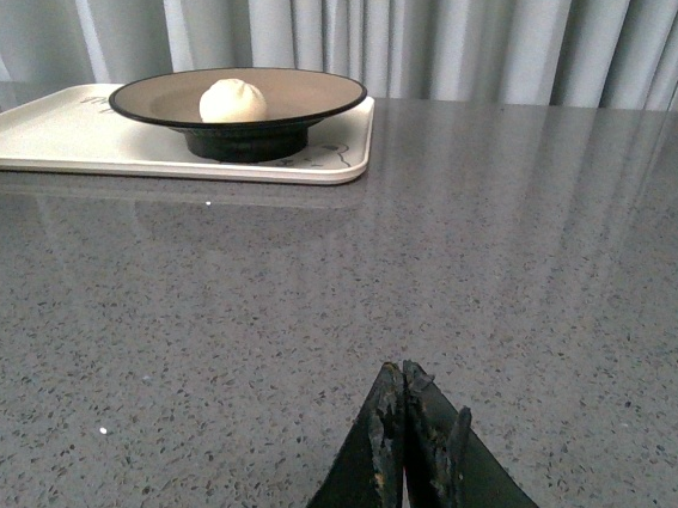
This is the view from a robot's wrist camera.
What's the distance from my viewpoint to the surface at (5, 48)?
26.9 in.
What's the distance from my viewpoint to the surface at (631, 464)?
6.5 in.
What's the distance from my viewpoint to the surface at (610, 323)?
9.3 in.
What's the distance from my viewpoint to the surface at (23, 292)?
10.2 in.
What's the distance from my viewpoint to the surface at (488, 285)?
10.5 in.
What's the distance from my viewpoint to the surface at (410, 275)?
10.8 in.
